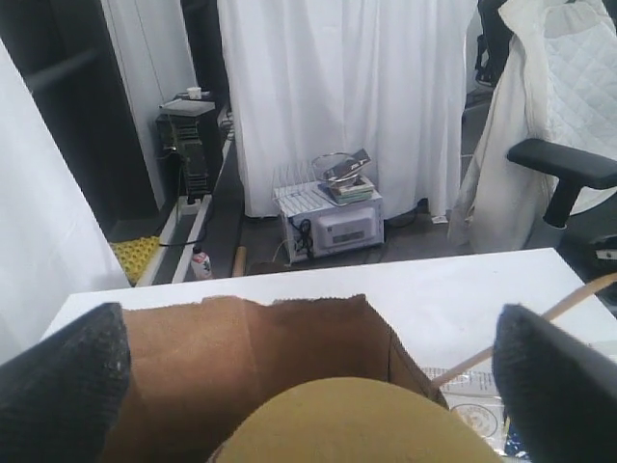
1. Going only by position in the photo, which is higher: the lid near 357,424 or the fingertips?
the fingertips
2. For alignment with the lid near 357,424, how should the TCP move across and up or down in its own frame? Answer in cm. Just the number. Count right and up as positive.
(1.3, -3.8)
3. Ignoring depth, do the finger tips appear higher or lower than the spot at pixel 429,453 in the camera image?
higher
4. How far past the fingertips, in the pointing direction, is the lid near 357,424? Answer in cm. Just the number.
1.0
